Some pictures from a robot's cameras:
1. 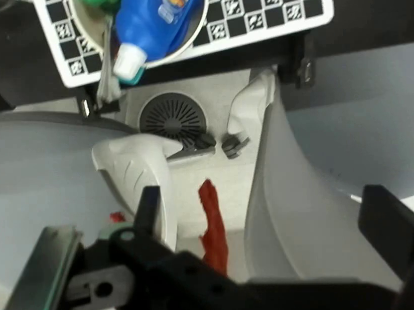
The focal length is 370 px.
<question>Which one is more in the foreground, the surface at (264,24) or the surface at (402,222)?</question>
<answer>Pretty sure it's the surface at (402,222).</answer>
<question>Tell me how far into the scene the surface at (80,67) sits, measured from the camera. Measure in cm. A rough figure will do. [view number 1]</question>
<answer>41 cm from the camera.</answer>
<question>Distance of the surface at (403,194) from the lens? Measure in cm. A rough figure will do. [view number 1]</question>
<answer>77 cm or so.</answer>
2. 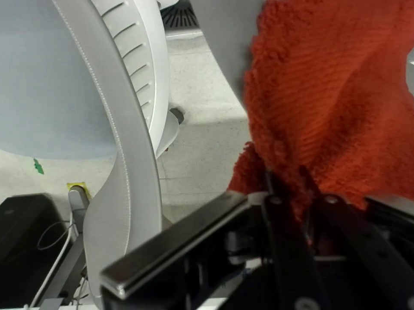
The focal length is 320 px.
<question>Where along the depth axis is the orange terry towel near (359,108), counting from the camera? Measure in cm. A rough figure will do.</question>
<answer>Its depth is about 18 cm.</answer>
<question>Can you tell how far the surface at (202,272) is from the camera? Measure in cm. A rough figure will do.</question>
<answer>I'd estimate 10 cm.</answer>
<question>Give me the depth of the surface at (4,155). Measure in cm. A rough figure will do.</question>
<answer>The surface at (4,155) sits about 133 cm away.</answer>
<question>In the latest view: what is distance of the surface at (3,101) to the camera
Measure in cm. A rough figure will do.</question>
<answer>That's 73 cm.</answer>
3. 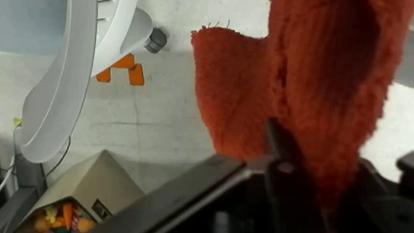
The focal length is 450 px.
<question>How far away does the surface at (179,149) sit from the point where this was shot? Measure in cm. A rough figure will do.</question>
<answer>Roughly 150 cm from the viewpoint.</answer>
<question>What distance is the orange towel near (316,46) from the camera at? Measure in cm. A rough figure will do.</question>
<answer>The orange towel near (316,46) sits about 15 cm away.</answer>
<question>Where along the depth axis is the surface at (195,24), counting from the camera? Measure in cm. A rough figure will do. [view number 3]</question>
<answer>Roughly 133 cm from the viewpoint.</answer>
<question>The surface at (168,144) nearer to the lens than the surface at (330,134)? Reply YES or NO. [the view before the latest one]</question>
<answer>NO</answer>
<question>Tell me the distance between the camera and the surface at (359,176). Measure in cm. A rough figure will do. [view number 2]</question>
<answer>Depth: 17 cm.</answer>
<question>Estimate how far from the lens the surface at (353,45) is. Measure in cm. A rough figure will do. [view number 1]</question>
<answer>The depth is 45 cm.</answer>
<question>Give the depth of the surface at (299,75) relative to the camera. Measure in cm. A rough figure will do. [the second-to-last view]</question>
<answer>16 cm, roughly.</answer>
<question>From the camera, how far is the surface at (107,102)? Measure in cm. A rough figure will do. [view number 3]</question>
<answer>Estimated at 145 cm.</answer>
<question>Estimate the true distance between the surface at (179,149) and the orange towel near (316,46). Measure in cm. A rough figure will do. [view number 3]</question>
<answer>They're about 137 cm apart.</answer>
